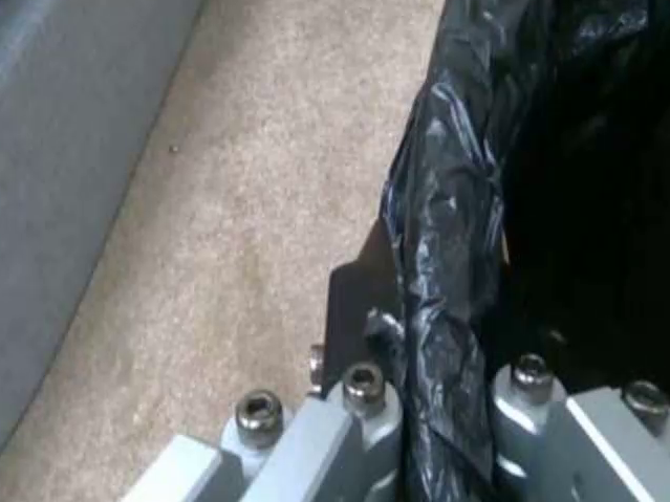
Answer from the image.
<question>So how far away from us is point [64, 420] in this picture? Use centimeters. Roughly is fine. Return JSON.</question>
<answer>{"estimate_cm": 44}</answer>
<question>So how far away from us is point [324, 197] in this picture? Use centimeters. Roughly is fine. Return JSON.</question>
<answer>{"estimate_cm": 50}</answer>
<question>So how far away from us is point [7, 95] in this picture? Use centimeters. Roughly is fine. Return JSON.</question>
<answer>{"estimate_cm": 38}</answer>
